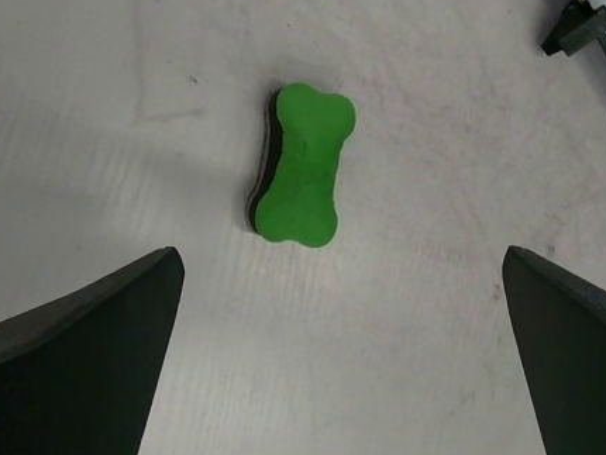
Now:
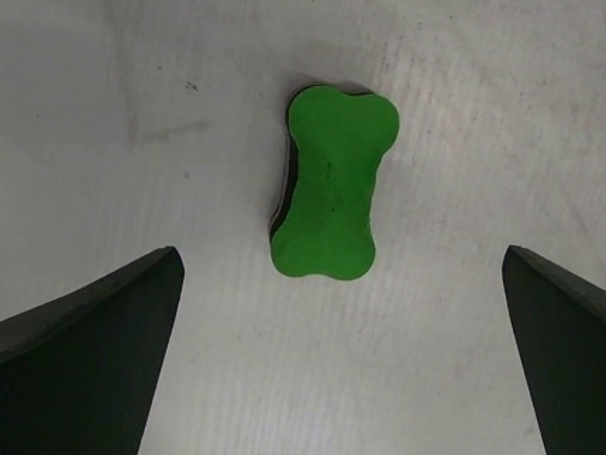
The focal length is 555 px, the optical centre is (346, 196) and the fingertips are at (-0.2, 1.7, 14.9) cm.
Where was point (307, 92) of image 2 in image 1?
[292, 85]
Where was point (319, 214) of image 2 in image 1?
[296, 185]
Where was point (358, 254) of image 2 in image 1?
[325, 222]
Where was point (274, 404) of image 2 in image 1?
[237, 386]
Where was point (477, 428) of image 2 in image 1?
[410, 412]
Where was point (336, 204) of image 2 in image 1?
[309, 178]
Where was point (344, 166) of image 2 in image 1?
[316, 147]
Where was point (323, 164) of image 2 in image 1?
[301, 143]
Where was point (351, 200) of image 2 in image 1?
[321, 175]
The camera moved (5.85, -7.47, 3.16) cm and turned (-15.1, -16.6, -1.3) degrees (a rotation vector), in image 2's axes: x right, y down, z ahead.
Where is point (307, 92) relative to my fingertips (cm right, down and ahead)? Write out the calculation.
In image 1: (292, 85)
Lens distortion: small
Corrected for the turn = (292, 85) rotated by (15.1, 16.6, 1.3) degrees = (463, -83)
Shift in y = -83 − 92 = -175 px
Pixels from centre = -83 − 196 = -279 px
Depth = (focal length × move down − pixels from centre × move ahead) / shift = (555 × (-7.47) − (-279) × 3.16) / (-175) = (-4145.85 − (-881.64)) / (-175) = -3264.21 / (-175) = 18.7 cm
Right of the camera = (x − centre x) × depth / focal length = (307 − 346) × 18.7 / 555 = -1.3 cm
Down from the camera = (y − centre y) × depth / focal length = (92 − 196) × 18.7 / 555 = -3.5 cm
From the fingertips = (right, down, depth) − fingertips = (-1.3, -3.5, 18.7) − (-0.2, 1.7, 14.9) = (-1.1, -5.2, 3.8) cm
Between the fingers? no
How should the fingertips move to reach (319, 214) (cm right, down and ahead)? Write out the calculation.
In image 1: (296, 185)
Lens distortion: small
Corrected for the turn = (296, 185) rotated by (15.1, 16.6, 1.3) degrees = (463, 33)
Shift in y = 33 − 214 = -181 px
Pixels from centre = 33 − 196 = -163 px
Depth = (focal length × move down − pixels from centre × move ahead) / shift = (555 × (-7.47) − (-163) × 3.16) / (-181) = (-4145.85 − (-515.08)) / (-181) = -3630.77 / (-181) = 20.1 cm
Right of the camera = (x − centre x) × depth / focal length = (319 − 346) × 20.1 / 555 = -1.0 cm
Down from the camera = (y − centre y) × depth / focal length = (214 − 196) × 20.1 / 555 = 0.7 cm
From the fingertips = (right, down, depth) − fingertips = (-1.0, 0.7, 20.1) − (-0.2, 1.7, 14.9) = (-0.8, -1.0, 5.2) cm
Between the fingers? no
